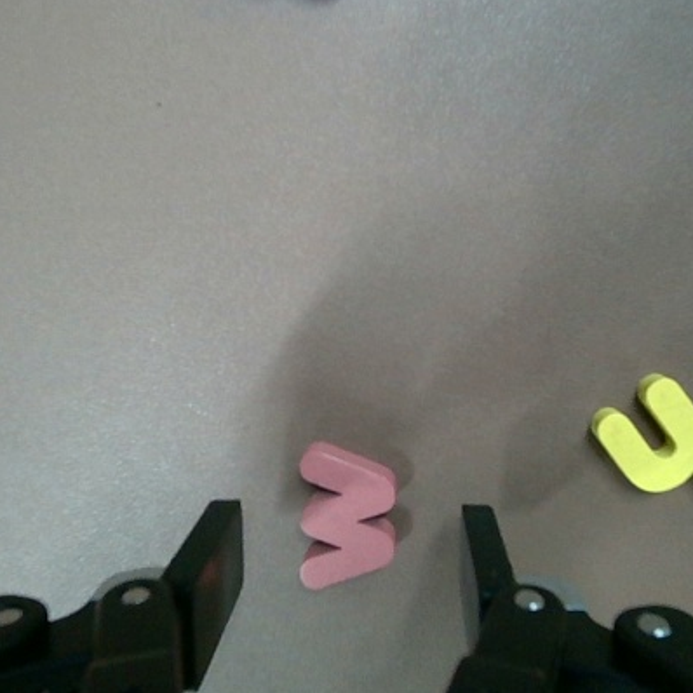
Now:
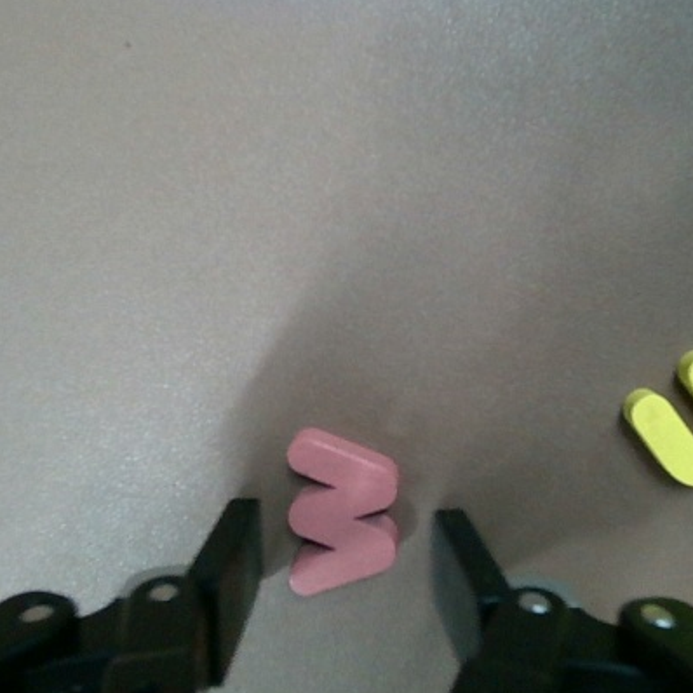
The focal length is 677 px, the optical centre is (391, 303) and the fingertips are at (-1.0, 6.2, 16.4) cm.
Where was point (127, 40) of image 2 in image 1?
[158, 100]
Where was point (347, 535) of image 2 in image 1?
[351, 536]
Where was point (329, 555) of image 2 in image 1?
[336, 553]
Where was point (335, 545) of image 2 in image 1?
[341, 545]
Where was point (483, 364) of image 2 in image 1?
[470, 386]
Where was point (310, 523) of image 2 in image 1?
[319, 525]
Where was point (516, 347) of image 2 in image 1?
[499, 371]
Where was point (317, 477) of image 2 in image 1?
[326, 486]
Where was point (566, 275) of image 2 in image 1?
[542, 309]
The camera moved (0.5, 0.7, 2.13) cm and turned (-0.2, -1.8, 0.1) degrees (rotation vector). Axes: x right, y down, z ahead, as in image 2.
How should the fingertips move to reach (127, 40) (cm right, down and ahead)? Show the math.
Match in image 1: (158, 100)
Lens distortion: small
Without the rotation = (158, 100) rotated by (0.2, 1.8, -0.1) degrees = (181, 100)
Disparity in y = 100 - 40 = 60 px
Pixels from centre = 100 - 303 = -203 px
Depth = (focal length · move down - pixels from centre · move ahead) / disparity = (677 · 0.7 - (-203) · 2.13) / 60 = (473.9 - (-432.39)) / 60 = 906.29 / 60 = 15.1 cm
Right of the camera = (x - centre x) · depth / focal length = (127 - 391) · 15.1 / 677 = -5.9 cm
Down from the camera = (y - centre y) · depth / focal length = (40 - 303) · 15.1 / 677 = -5.9 cm
Offset = (right, down, depth) - fingertips = (-5.9, -5.9, 15.1) - (-1.0, 6.2, 16.4) = (-4.9, -12.1, -1.3) cm
Between the fingers? no
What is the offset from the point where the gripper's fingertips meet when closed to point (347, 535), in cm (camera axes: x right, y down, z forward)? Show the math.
Match in image 1: (351, 536)
Lens distortion: small
Without the rotation = (351, 536) rotated by (0.2, 1.8, -0.1) degrees = (373, 533)
Disparity in x = 373 - 347 = 26 px
Pixels from centre = 373 - 391 = -18 px
Depth = (focal length · move right - pixels from centre · move ahead) / disparity = (677 · 0.5 - (-18) · 2.13) / 26 = (338.5 - (-38.34)) / 26 = 376.84 / 26 = 14.5 cm
Right of the camera = (x - centre x) · depth / focal length = (347 - 391) · 14.5 / 677 = -0.9 cm
Down from the camera = (y - centre y) · depth / focal length = (535 - 303) · 14.5 / 677 = 5.0 cm
Offset = (right, down, depth) - fingertips = (-0.9, 5.0, 14.5) - (-1.0, 6.2, 16.4) = (0.1, -1.2, -1.9) cm
Between the fingers? maybe
